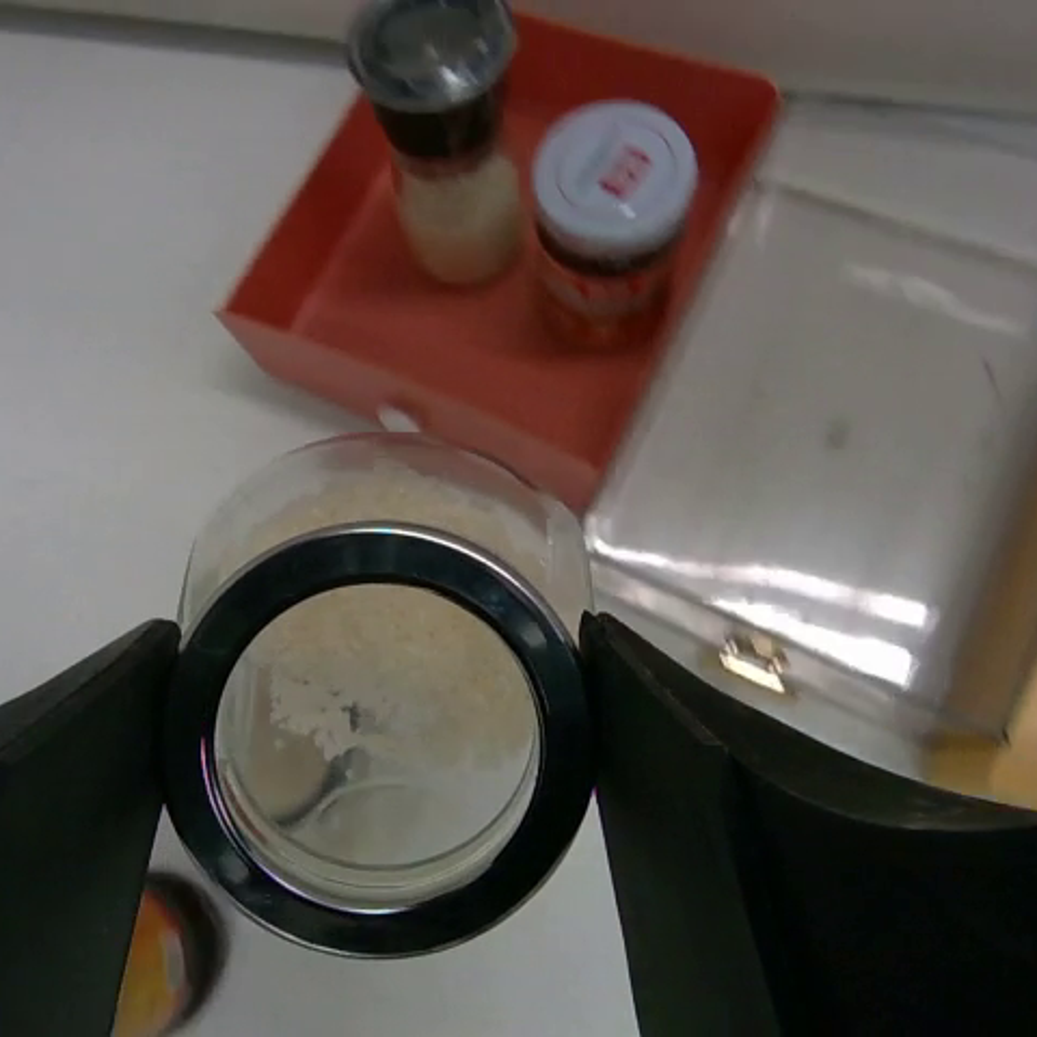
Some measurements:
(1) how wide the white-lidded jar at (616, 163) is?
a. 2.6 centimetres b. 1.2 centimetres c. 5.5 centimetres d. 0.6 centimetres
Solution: c. 5.5 centimetres
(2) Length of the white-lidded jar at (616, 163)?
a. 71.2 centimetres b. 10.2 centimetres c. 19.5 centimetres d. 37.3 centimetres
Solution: b. 10.2 centimetres
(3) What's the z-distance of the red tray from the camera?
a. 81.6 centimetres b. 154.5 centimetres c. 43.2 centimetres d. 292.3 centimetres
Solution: c. 43.2 centimetres
